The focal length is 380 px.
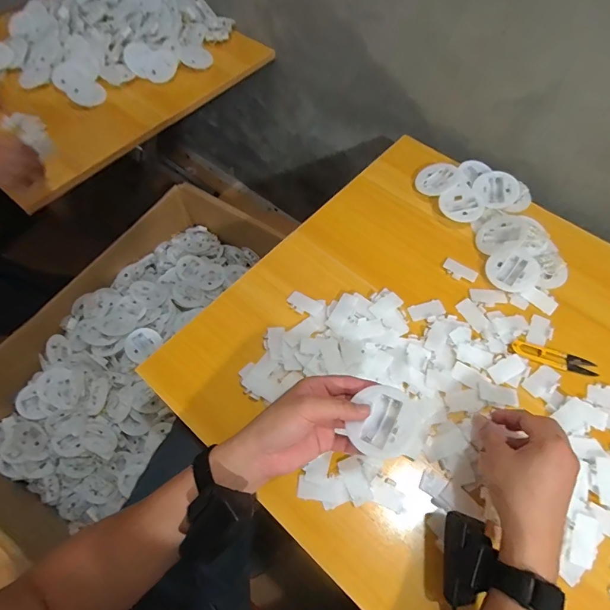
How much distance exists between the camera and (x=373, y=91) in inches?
29.92

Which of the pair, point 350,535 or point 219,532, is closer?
point 219,532

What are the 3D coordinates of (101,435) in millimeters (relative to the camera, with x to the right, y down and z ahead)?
(-369, 237, 687)

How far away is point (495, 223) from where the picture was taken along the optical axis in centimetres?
56.1

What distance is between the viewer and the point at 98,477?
750 millimetres

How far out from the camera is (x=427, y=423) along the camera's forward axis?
0.436 metres

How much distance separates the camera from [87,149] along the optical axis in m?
0.767

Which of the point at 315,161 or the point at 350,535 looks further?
the point at 315,161

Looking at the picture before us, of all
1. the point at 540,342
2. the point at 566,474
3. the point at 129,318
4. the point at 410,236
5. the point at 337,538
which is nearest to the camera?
the point at 566,474

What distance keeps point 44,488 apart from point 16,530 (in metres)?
0.076

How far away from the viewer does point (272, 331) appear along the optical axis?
49.8 cm

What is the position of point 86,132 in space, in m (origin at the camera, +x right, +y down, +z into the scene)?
(-0.429, -0.339, 0.743)

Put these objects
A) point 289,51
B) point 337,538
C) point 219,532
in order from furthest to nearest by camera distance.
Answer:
point 289,51
point 337,538
point 219,532

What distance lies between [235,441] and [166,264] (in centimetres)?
67.7

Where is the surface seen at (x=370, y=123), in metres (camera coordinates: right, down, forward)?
(0.139, -0.384, 0.801)

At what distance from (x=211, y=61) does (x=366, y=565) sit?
0.923 meters

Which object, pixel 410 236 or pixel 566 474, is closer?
pixel 566 474

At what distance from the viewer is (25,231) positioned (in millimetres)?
1088

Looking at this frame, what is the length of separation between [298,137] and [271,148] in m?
0.142

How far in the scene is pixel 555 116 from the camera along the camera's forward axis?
1.825ft

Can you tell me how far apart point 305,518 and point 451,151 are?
25.85 inches

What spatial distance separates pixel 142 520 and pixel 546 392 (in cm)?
46.4

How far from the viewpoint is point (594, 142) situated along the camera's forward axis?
1.762 feet
